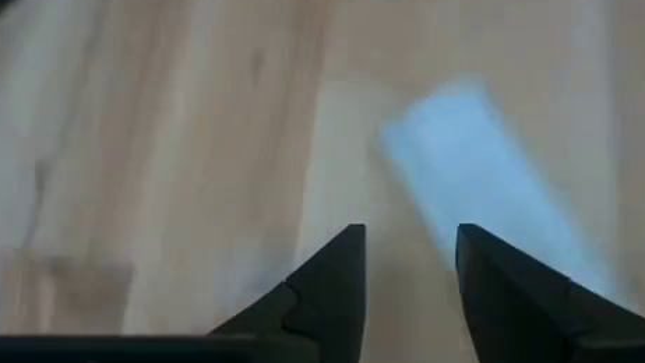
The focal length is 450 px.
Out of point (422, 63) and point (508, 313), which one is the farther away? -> Point (422, 63).
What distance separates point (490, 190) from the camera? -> Roughly 12 centimetres.
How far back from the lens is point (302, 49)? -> Roughly 14 centimetres.
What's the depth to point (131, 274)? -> Roughly 13 centimetres.
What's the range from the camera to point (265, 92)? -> Roughly 14 centimetres.
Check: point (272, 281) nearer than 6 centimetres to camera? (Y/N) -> N.
